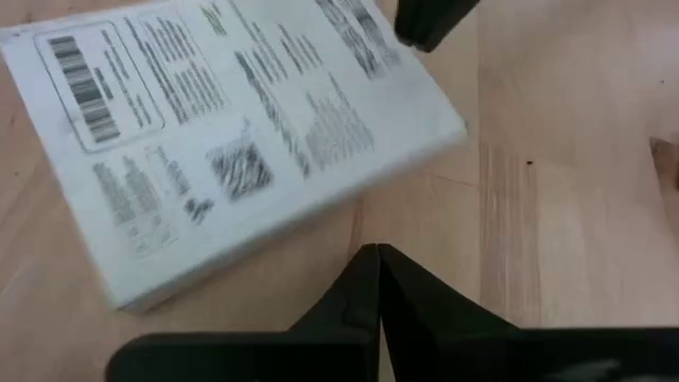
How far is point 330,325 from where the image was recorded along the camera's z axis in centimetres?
6.0

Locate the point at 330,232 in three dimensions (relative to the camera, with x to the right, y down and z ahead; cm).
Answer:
(-0.3, 1.1, 10.2)

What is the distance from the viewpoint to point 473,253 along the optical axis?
0.111m

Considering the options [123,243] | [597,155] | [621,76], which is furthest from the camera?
[621,76]

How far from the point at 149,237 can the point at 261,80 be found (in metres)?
0.054

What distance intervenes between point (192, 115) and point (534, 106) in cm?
13.3

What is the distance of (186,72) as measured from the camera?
0.097 meters

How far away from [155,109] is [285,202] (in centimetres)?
4.3

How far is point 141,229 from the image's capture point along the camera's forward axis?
80 mm

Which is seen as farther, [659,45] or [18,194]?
[659,45]

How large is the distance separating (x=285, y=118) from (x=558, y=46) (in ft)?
0.473

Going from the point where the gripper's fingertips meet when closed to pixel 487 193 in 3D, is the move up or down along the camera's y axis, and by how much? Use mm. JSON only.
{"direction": "up", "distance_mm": 19}

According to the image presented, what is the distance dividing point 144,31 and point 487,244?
4.90 inches

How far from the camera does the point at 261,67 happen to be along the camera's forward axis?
0.341 ft

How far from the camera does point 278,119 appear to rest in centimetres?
9.9

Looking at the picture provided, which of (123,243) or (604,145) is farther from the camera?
(604,145)

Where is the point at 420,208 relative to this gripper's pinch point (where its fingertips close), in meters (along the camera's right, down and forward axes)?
(0.015, -0.015, 0.002)

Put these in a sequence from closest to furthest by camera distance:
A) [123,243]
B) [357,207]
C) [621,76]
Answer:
[123,243] → [357,207] → [621,76]

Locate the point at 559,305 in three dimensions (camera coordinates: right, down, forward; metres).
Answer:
(0.072, 0.037, 0.113)

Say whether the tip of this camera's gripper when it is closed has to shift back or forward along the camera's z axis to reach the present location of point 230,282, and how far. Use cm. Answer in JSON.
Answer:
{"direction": "back", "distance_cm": 1.9}

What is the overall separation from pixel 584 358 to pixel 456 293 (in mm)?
36

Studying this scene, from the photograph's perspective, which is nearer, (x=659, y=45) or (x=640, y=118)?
(x=640, y=118)

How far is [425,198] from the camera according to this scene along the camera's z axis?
11.3 cm

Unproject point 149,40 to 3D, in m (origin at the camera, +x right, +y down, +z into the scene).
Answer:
(-0.056, -0.044, 0.098)

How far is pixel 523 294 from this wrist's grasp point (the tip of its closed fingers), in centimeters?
5.1

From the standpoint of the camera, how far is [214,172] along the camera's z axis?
0.291 ft

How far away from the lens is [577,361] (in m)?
0.036
